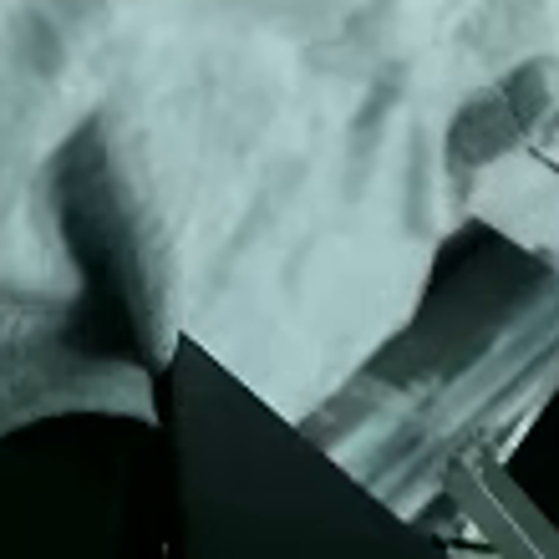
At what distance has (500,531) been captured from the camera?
1.778ft

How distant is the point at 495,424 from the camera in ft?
1.948

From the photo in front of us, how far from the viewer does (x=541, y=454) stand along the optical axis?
27.88 inches

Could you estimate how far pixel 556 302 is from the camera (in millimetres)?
654

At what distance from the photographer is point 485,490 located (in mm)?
551

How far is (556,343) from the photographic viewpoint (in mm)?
657
